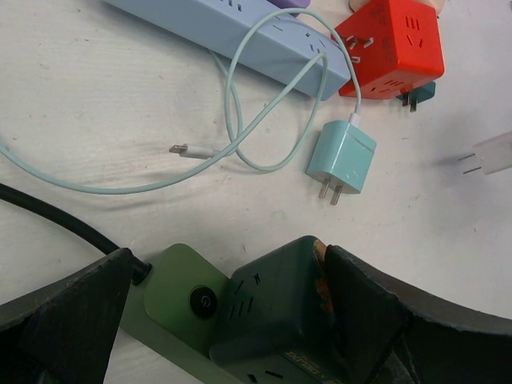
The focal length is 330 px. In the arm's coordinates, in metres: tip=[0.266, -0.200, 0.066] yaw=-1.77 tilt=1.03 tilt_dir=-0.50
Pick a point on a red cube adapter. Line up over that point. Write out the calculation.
Red cube adapter: at (392, 39)
Spot straight below the gripper: (201, 250)
Error right in the image ≈ 0.130 m
Error up in the image ≈ 0.147 m
Image right, in the arm's axes = (cos(yaw), sin(yaw)) = (cos(-1.77), sin(-1.77)) = (-0.198, -0.980)
Image up, in the arm's axes = (-sin(yaw), cos(yaw)) = (0.980, -0.198)
Move = error right × image right + error up × image up = 0.130 × (-0.198, -0.980) + 0.147 × (0.980, -0.198) = (0.118, -0.157) m
Goal = tip + move = (0.266, -0.200) + (0.118, -0.157) = (0.384, -0.357) m
Distance to move = √(0.118² + (-0.157)²) = 0.196 m
Lined up already (within 0.02 m)? 0.196 ≥ 0.02, so no
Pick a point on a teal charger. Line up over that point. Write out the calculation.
Teal charger: at (344, 152)
Spot straight below the gripper: (201, 250)
Error right in the image ≈ 0.106 m
Error up in the image ≈ 0.067 m
Image right, in the arm's axes = (cos(yaw), sin(yaw)) = (cos(-1.77), sin(-1.77)) = (-0.198, -0.980)
Image up, in the arm's axes = (-sin(yaw), cos(yaw)) = (0.980, -0.198)
Move = error right × image right + error up × image up = 0.106 × (-0.198, -0.980) + 0.067 × (0.980, -0.198) = (0.045, -0.117) m
Goal = tip + move = (0.266, -0.200) + (0.045, -0.117) = (0.311, -0.317) m
Distance to move = √(0.045² + (-0.117)²) = 0.125 m
Lined up already (within 0.02 m)? 0.125 ≥ 0.02, so no
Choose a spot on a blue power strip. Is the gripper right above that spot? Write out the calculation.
Blue power strip: at (214, 19)
Spot straight below the gripper: (201, 250)
Error right in the image ≈ 0.001 m
Error up in the image ≈ 0.131 m
Image right, in the arm's axes = (cos(yaw), sin(yaw)) = (cos(-1.77), sin(-1.77)) = (-0.198, -0.980)
Image up, in the arm's axes = (-sin(yaw), cos(yaw)) = (0.980, -0.198)
Move = error right × image right + error up × image up = 0.001 × (-0.198, -0.980) + 0.131 × (0.980, -0.198) = (0.128, -0.027) m
Goal = tip + move = (0.266, -0.200) + (0.128, -0.027) = (0.394, -0.227) m
Distance to move = √(0.128² + (-0.027)²) = 0.131 m
Lined up (within 0.02 m)? 0.131 ≥ 0.02, so no
